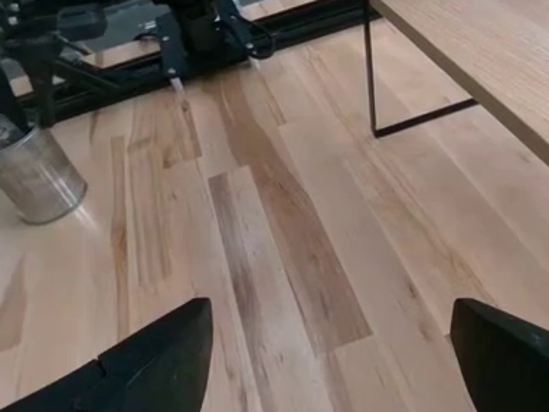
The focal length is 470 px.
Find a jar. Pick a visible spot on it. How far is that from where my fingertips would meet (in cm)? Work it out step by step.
Where the fingertips would meet: at (343, 316), depth ≈ 10.9 cm
Jar: at (36, 170), depth ≈ 47.6 cm
Forward = object depth - fingertip depth = 47.6 - 10.9 = 36.7 cm
Right of the fingertips ≈ -27.8 cm
Down from the fingertips ≈ -8.6 cm
Distance = sqrt(forward^2 + right^2 + down^2) = sqrt(36.7^2 + (-27.8)^2 + (-8.6)^2) = 46.8 cm
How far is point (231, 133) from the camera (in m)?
0.535
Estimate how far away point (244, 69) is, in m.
0.631
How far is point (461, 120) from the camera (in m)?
0.474
